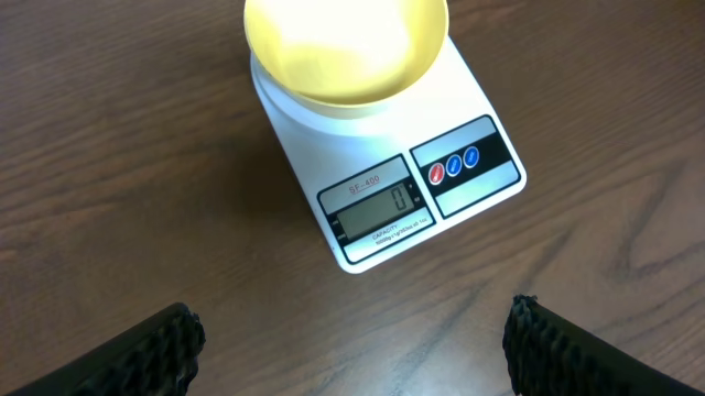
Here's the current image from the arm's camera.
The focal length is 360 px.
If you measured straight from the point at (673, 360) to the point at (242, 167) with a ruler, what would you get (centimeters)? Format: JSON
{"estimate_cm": 34}
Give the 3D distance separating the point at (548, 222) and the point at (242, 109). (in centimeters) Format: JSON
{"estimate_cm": 25}
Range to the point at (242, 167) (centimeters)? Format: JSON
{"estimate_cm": 27}
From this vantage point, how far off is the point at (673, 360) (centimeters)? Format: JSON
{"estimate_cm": 25}
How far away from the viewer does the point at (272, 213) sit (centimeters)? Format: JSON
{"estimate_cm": 26}
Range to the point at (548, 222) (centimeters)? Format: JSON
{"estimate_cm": 27}
